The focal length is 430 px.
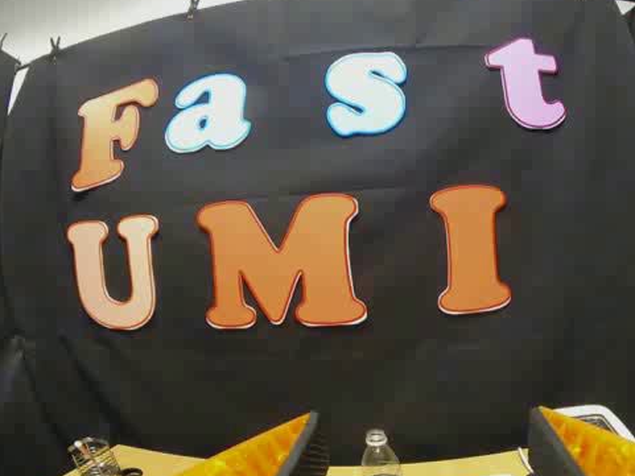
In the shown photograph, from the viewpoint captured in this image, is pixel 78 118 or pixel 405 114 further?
pixel 78 118

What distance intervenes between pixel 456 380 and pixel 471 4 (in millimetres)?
1063

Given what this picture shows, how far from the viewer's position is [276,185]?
88.3 cm

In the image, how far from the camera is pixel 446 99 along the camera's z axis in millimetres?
868

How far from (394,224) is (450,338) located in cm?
29.2

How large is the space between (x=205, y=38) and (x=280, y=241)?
2.142 ft

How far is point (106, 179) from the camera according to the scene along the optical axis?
0.956 metres

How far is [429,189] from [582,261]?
0.389 m

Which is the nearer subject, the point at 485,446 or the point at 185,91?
the point at 485,446

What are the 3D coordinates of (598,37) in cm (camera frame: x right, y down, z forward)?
(73.9, -64.8, 85.3)

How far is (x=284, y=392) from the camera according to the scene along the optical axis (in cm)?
85.2

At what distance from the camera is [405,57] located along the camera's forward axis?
2.954 feet

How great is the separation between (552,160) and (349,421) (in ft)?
2.632

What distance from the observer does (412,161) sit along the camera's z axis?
85.5 centimetres

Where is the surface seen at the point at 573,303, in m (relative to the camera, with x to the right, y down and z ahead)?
(0.543, 0.168, 0.778)

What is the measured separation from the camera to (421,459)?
0.793 metres

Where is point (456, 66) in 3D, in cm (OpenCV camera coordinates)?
(30.8, -46.3, 88.2)

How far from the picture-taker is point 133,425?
0.881 meters

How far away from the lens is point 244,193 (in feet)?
2.926

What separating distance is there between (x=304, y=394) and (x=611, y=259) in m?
0.761
